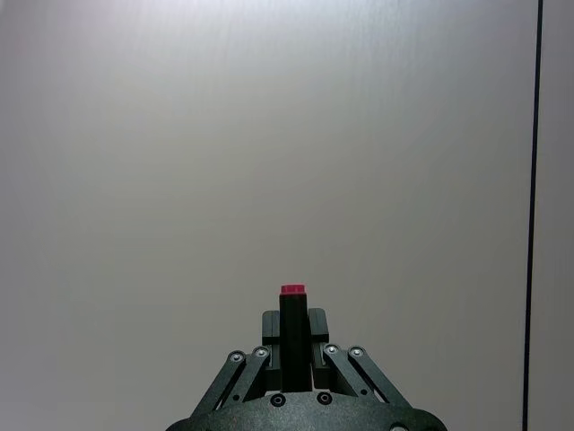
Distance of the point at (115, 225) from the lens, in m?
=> The point at (115, 225) sits about 0.518 metres away.
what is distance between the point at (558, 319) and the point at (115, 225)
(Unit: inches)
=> Looks like 21.4 inches.
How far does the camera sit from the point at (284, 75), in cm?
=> Approximately 47.5 centimetres.
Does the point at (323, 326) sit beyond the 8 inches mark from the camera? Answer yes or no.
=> no
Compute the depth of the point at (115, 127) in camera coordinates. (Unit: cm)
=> 55.7 centimetres.
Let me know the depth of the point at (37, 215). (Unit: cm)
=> 57.6 centimetres from the camera.
